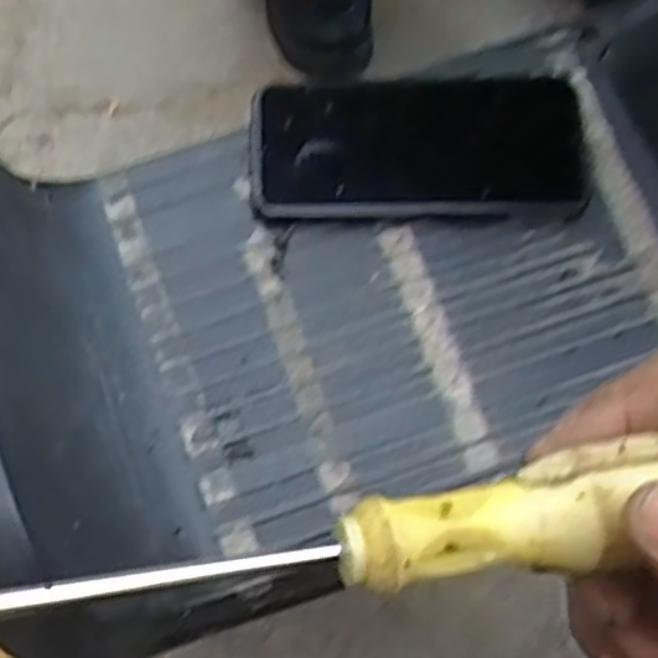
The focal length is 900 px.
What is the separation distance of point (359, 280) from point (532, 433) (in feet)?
0.360

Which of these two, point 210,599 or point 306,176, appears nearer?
point 210,599

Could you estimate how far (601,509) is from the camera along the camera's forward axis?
0.221 metres

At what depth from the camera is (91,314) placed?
1.395 ft

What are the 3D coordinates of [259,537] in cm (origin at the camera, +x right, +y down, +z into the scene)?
(-3.2, 9.6, 41.1)

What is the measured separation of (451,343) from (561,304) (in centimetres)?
6.0

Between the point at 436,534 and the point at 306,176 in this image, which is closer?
the point at 436,534

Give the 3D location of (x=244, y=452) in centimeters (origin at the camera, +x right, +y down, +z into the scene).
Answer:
(-4.0, 5.9, 42.2)

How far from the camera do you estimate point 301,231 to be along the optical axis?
0.453 meters

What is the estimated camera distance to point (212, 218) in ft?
1.510

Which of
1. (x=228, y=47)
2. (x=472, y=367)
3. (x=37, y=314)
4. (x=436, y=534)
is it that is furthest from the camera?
(x=228, y=47)

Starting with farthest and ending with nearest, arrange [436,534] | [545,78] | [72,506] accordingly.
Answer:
[545,78] > [72,506] > [436,534]

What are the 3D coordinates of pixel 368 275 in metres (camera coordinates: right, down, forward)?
(0.019, -0.026, 0.455)

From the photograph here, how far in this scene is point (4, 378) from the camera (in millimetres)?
325

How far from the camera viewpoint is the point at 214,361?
439 millimetres

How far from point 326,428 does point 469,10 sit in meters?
0.623

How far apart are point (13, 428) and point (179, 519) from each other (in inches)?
4.36

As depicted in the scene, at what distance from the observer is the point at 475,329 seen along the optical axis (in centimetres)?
44.6

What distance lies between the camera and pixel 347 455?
42.3 cm

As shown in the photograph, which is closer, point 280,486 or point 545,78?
point 280,486

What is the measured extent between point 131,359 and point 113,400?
23mm

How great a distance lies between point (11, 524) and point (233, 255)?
0.649 ft

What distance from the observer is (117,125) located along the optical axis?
33.24 inches
